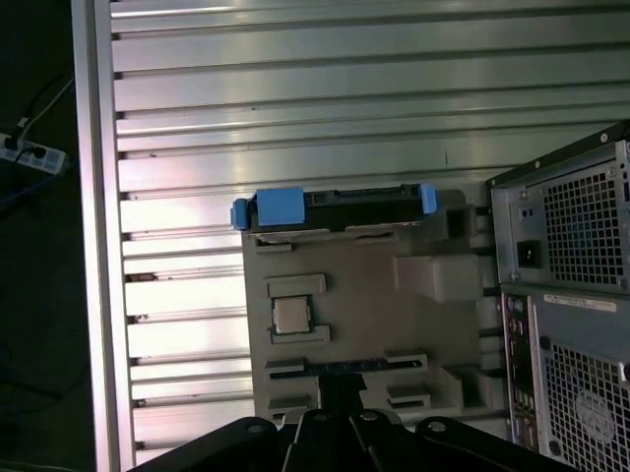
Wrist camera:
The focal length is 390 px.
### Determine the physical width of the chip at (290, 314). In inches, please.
I'd estimate 1.3 inches.

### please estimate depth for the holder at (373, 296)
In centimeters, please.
About 37.0 centimeters.

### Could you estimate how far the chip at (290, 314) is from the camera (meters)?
It's 0.358 meters away.

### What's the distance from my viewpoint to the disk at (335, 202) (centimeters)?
It's roughly 22.4 centimeters from the lens.

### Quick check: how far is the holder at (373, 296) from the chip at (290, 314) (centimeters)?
approx 8.0 centimeters

